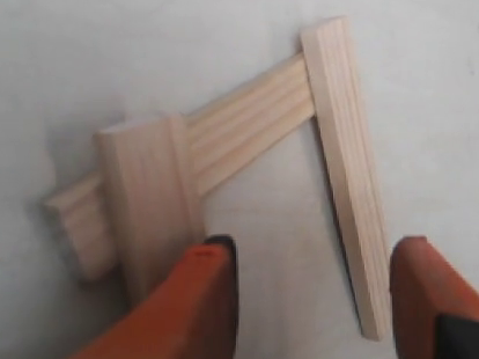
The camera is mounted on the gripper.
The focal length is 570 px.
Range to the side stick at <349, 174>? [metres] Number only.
0.187
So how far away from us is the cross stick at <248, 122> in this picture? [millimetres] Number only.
157
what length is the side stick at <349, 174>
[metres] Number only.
0.108
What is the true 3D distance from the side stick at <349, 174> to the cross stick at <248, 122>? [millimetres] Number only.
46
